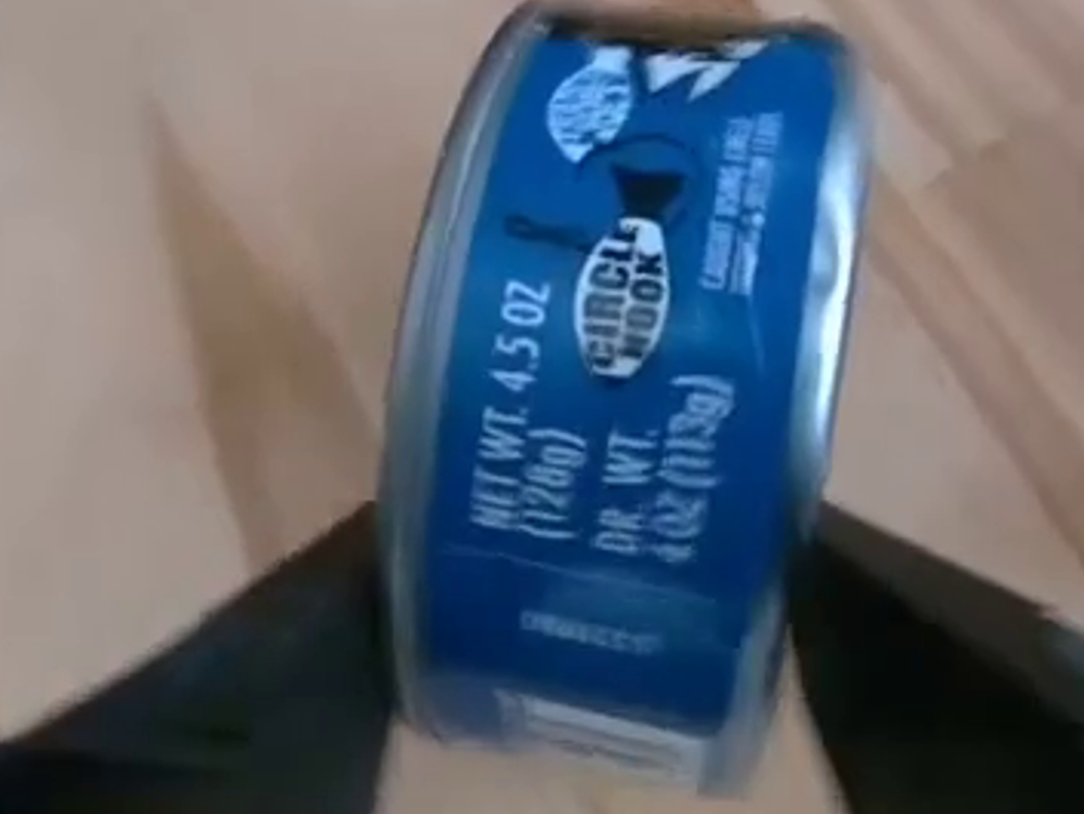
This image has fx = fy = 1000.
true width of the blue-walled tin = 3.7 centimeters
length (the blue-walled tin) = 6.8 centimeters
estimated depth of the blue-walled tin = 8.1 centimeters
